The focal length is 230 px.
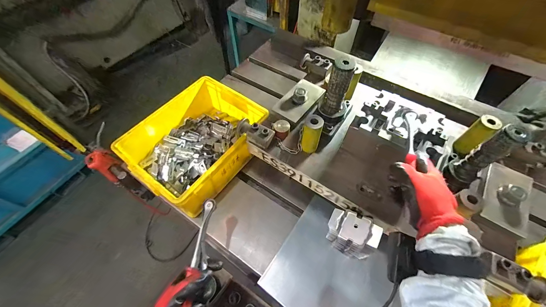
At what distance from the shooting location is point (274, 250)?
0.58 metres

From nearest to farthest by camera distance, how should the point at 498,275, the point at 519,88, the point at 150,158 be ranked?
the point at 498,275
the point at 150,158
the point at 519,88

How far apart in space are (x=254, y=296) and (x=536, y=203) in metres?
0.81

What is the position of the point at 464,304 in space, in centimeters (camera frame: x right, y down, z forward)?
(20.9, 16.5, 25.3)

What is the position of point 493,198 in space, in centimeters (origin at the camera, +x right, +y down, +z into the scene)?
(45.8, 9.2, 48.1)

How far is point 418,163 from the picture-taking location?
381 mm

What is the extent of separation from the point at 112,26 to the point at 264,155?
2473 mm

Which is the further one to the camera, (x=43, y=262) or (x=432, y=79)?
(x=43, y=262)

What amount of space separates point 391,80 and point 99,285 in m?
2.05

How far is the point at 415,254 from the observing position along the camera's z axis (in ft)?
1.02

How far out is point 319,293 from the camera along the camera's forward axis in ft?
1.74

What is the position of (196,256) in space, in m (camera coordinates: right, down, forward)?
(-0.142, 0.190, 0.428)

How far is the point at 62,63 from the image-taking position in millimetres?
2064

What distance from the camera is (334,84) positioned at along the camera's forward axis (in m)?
0.50

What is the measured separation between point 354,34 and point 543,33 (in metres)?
1.00

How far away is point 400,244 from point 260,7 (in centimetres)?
142.8

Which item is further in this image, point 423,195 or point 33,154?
point 33,154

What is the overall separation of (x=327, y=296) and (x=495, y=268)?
12.49 inches

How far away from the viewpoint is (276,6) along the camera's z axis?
132.4cm

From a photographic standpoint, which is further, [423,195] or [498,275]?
[498,275]

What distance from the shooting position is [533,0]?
0.665 ft

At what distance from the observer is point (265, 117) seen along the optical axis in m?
0.64

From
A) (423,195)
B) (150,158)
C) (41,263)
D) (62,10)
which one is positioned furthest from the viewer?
(62,10)
